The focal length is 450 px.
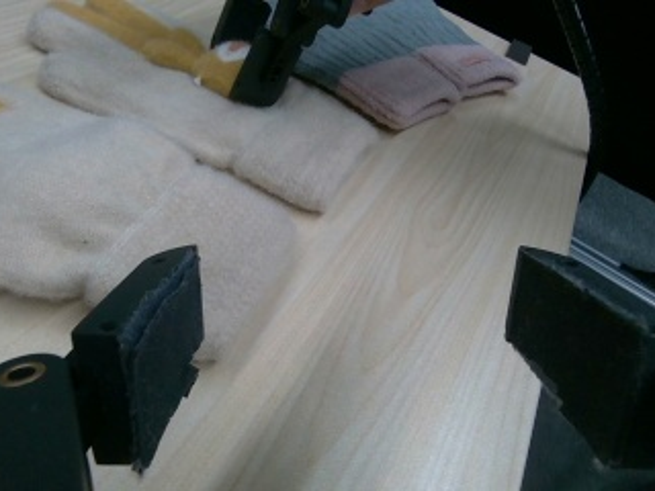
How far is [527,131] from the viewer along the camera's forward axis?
32.8cm

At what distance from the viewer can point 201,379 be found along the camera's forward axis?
152 mm

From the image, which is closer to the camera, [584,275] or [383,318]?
[584,275]

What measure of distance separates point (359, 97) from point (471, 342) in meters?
0.161

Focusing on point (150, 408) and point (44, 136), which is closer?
point (150, 408)

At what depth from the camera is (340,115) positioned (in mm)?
274

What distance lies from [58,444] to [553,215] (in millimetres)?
279

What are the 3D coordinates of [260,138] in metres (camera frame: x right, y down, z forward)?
(-0.036, -0.058, 0.240)

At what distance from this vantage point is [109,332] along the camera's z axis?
65mm

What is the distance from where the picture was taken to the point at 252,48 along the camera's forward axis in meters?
0.221

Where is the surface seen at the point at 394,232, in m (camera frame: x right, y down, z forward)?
(0.033, -0.007, 0.223)

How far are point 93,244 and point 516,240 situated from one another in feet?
0.679

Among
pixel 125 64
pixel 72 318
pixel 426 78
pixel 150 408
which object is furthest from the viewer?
pixel 426 78

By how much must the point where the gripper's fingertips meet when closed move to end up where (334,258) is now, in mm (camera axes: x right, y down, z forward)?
(-4, -1, 88)

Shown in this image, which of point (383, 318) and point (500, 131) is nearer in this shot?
point (383, 318)

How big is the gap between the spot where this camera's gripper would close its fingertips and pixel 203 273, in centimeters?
7.1

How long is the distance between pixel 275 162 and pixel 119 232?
0.313 ft

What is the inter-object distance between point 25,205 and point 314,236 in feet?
0.373

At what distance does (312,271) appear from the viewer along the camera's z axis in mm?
194

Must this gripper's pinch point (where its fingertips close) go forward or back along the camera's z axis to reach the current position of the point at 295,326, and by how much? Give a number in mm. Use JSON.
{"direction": "forward", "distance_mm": 61}

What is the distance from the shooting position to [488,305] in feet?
0.684

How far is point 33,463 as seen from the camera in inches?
1.85

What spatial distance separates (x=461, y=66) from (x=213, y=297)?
0.859 ft

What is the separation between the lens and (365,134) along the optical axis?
26.9 centimetres

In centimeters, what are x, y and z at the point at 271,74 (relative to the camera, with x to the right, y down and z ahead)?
(-2.9, -8.9, 22.9)

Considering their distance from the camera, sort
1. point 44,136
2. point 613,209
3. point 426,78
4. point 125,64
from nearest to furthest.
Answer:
point 44,136, point 125,64, point 426,78, point 613,209

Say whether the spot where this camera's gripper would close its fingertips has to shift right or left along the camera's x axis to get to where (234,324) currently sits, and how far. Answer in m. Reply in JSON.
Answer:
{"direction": "left", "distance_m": 0.040}
